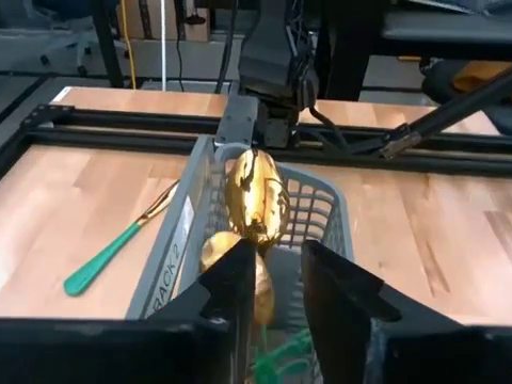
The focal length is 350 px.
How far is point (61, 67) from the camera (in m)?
2.621
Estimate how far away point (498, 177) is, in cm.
46.1
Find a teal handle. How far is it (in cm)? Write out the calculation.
Position in the image: (77, 283)
Edge pixels: (67, 293), (136, 224)
Size in pixels = sqrt((136 - 67)^2 + (293 - 224)^2) = 98 px
Actual size ≈ 10.0 cm
Depth = focal length * actual size / size in pixels = 350 * 10.0 / 98 = 35.7 cm
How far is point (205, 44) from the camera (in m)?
2.929
